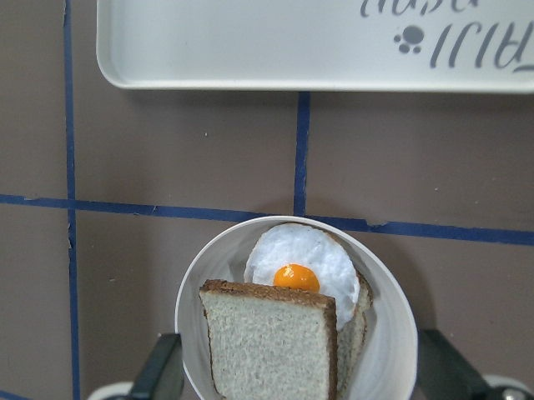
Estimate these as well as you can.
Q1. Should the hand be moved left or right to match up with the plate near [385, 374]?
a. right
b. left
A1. a. right

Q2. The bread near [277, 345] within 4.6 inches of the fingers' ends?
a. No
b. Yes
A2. a. No

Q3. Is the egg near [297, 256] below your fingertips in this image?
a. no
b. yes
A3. a. no

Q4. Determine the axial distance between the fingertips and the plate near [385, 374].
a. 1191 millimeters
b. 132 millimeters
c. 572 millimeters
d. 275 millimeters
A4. b. 132 millimeters

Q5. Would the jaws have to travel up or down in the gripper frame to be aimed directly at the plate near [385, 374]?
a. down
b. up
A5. a. down

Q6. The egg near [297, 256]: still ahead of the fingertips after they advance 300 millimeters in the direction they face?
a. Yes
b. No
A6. b. No

